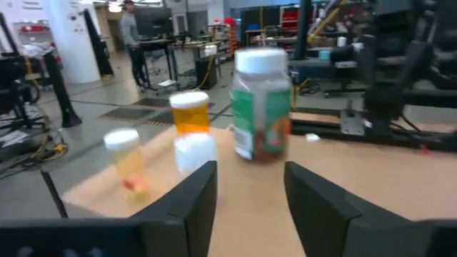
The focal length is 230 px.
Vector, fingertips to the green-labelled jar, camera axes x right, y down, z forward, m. (0.021, -0.045, 0.114)
